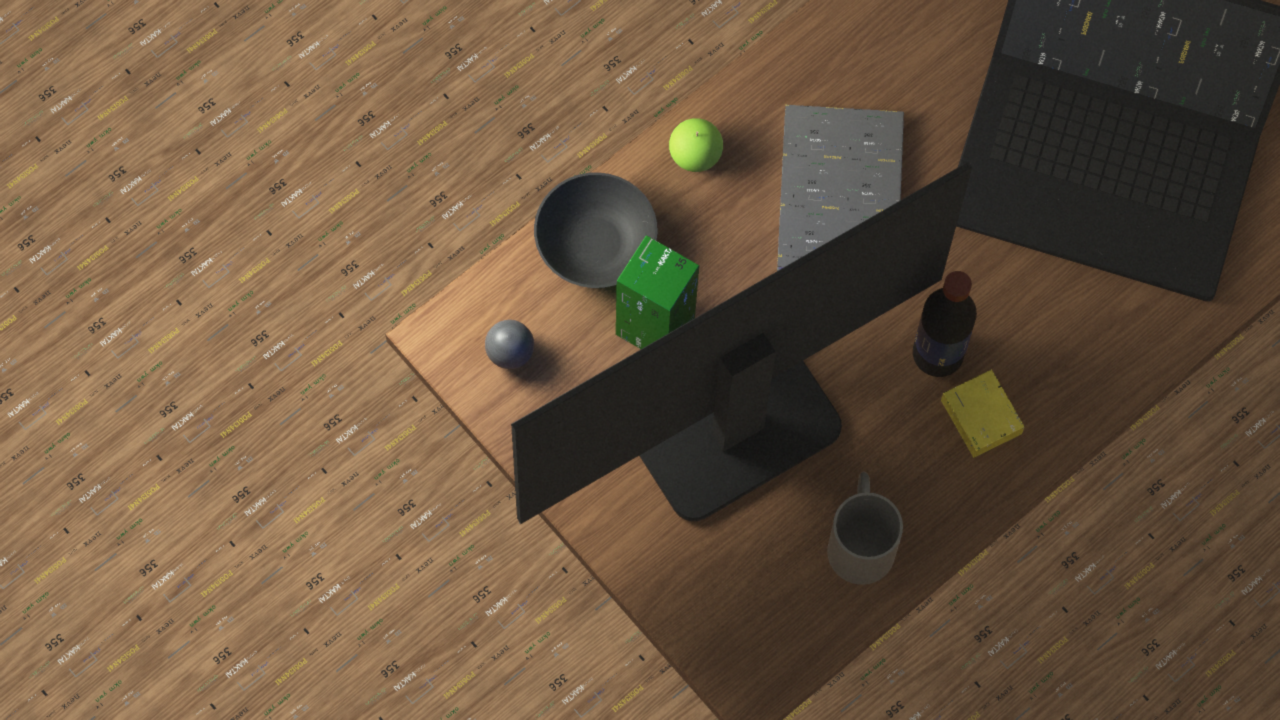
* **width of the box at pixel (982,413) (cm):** 7
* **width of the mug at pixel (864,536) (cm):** 8
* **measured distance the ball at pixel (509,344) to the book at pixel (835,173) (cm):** 44
